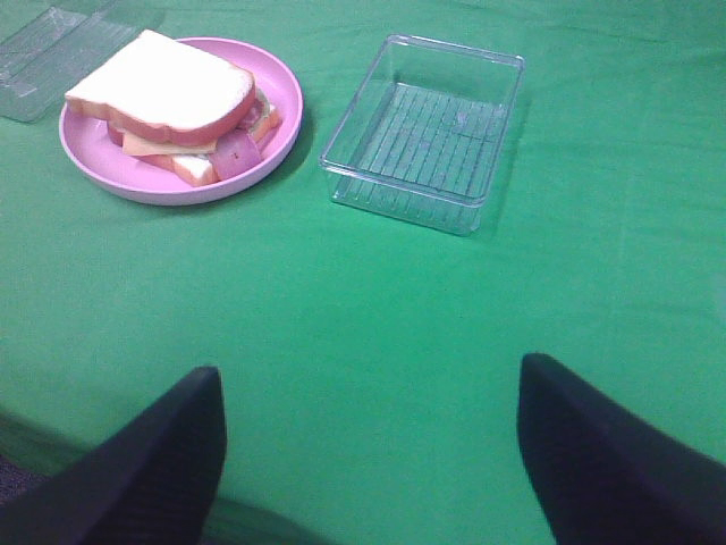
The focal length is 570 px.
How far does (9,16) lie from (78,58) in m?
0.123

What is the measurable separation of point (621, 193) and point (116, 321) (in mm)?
415

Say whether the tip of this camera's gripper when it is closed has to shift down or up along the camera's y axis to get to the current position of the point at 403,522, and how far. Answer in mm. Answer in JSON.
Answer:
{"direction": "down", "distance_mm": 122}

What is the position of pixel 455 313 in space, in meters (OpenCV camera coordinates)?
(0.067, 0.045, 0.410)

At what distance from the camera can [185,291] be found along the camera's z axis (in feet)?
1.370

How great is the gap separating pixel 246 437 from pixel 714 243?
0.386 metres

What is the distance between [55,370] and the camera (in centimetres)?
37.8

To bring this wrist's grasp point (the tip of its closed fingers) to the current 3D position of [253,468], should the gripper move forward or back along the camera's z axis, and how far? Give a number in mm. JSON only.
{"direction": "forward", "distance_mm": 222}

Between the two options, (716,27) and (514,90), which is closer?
(514,90)

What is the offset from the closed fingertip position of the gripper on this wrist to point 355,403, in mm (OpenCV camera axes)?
(-5, 67, 247)

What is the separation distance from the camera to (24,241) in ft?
1.457

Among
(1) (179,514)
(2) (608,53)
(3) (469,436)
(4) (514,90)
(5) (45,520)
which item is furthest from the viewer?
(2) (608,53)

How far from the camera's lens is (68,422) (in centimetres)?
36.0

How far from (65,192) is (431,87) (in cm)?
35.1

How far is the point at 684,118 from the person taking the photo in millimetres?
549

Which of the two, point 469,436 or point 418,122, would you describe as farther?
point 418,122

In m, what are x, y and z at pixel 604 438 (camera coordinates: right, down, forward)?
(0.036, 0.028, 0.084)

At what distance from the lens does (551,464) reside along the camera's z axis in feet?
0.340

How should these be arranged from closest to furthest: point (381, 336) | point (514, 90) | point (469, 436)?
1. point (469, 436)
2. point (381, 336)
3. point (514, 90)

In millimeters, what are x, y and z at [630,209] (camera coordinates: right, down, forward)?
(223, -36, 477)

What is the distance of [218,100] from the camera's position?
1.546 feet

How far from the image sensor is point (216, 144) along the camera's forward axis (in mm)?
469

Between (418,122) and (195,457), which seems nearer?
(195,457)

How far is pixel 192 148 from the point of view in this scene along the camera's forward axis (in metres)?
0.467

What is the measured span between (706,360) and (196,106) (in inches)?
16.73

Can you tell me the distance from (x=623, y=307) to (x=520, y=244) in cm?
8.7

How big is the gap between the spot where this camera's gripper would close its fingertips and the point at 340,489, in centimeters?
24.1
